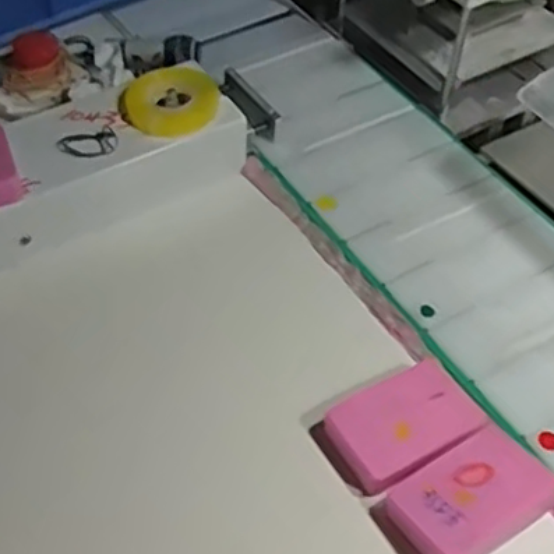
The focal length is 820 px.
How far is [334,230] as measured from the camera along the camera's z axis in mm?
502

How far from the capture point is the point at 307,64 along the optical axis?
612 millimetres

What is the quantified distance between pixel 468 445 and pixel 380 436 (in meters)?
0.041

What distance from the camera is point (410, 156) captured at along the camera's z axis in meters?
0.542

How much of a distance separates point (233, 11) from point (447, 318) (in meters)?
0.390

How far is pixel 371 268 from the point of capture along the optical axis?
19.02 inches

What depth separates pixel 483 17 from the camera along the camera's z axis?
608mm

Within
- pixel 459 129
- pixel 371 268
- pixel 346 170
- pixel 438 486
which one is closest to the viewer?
pixel 438 486

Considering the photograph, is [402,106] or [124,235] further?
[402,106]

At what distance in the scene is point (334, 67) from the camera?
61.0 cm

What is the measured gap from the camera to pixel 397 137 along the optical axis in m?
0.552

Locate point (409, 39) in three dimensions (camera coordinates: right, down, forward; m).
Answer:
(0.092, -0.166, 0.598)

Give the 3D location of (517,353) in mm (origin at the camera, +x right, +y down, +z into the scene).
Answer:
(126, 41, 446)

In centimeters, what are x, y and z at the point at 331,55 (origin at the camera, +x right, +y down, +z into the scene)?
(3.9, -16.3, 62.0)

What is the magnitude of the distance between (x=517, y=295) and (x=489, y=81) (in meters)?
0.204

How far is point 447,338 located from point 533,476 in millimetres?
92

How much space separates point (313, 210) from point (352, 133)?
0.075 m

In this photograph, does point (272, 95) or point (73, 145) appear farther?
point (272, 95)

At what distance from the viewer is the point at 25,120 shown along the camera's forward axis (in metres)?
0.508

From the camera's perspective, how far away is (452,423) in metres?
0.402

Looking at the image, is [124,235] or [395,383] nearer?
[395,383]

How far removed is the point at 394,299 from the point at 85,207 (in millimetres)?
190

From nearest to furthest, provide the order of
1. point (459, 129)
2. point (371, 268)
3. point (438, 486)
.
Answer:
point (438, 486) → point (371, 268) → point (459, 129)
